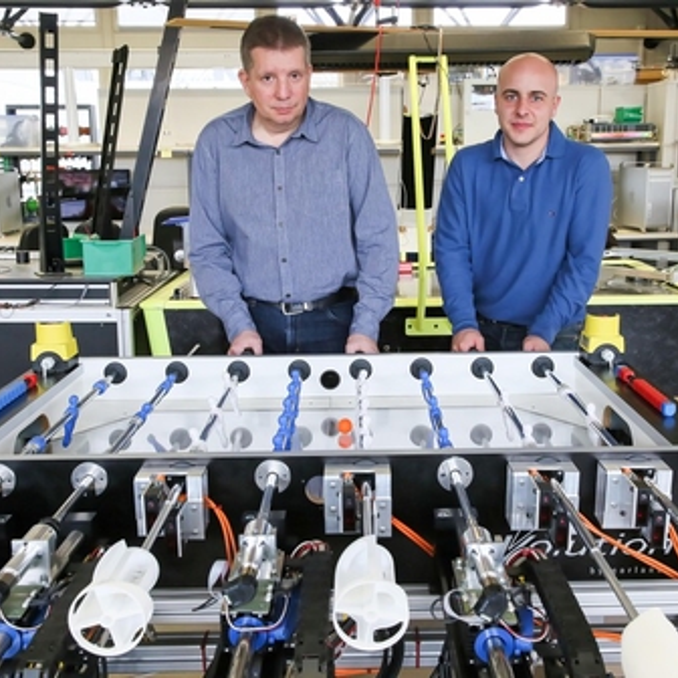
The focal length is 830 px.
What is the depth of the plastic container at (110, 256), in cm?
309.6
